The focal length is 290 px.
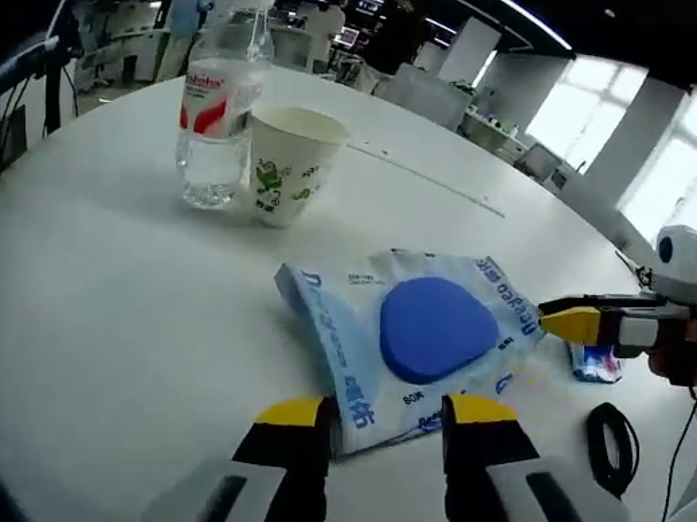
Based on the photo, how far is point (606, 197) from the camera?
73.46 inches

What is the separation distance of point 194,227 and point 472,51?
6202mm

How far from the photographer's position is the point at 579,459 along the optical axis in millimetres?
131

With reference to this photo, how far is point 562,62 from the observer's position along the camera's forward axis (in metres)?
2.784

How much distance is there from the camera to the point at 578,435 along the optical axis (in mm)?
150

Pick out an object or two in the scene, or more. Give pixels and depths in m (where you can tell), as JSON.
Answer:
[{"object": "coiled black cable", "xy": [609, 427]}, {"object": "tissue pack", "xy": [596, 361], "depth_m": 0.225}, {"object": "water bottle", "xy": [216, 117]}, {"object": "clear plastic bag", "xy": [352, 330]}, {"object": "blue disc", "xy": [434, 328], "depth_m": 0.177}, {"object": "white round table", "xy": [82, 330]}]

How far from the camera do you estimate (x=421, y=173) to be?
1.363ft

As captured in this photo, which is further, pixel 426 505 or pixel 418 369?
pixel 418 369

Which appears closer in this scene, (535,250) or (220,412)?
(220,412)

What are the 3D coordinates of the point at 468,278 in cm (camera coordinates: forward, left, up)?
(23.2, -10.4, -1.5)

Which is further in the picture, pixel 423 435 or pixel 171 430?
pixel 423 435

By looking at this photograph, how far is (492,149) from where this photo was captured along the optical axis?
2.896 m

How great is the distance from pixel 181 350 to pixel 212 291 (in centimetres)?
4.3

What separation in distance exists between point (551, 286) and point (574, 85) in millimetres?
4509

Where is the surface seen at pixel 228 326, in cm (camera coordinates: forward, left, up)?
(14.7, 6.8, -3.6)

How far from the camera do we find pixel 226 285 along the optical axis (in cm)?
16.6

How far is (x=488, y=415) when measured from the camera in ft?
0.265

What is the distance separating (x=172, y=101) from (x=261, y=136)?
36.0 centimetres
